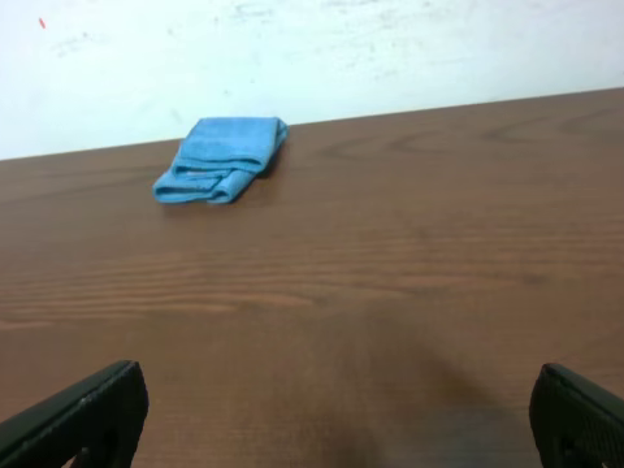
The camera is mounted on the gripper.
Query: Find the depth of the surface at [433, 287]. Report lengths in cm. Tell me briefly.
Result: In this image, the depth of the surface at [433, 287] is roughly 32.3 cm.
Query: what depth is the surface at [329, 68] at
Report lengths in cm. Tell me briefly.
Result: Relative to the camera, the surface at [329, 68] sits at a depth of 59.7 cm.
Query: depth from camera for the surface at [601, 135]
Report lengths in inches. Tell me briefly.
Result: In camera coordinates, the surface at [601, 135] has a depth of 18.3 in.
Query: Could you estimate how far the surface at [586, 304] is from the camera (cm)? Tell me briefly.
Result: Looking through the camera, the surface at [586, 304] is about 28.6 cm away.
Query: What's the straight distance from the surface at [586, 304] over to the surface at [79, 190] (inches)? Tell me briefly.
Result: The 3D distance between the surface at [586, 304] and the surface at [79, 190] comes to 22.6 in.
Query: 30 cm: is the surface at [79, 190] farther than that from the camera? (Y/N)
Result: Y.
